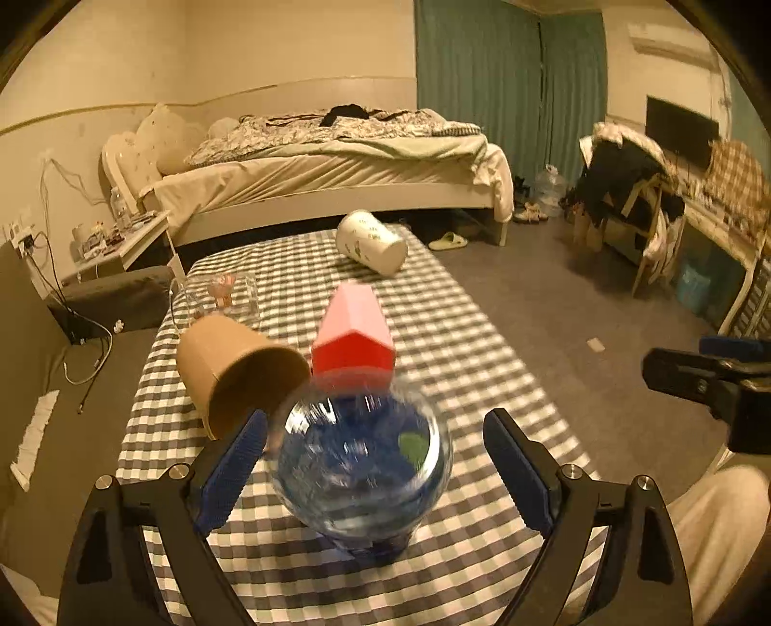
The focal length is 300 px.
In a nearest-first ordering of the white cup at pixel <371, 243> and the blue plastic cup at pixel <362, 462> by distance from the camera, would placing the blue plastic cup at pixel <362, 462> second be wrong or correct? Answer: wrong
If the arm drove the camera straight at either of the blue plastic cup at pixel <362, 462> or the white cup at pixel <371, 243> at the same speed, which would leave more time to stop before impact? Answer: the white cup
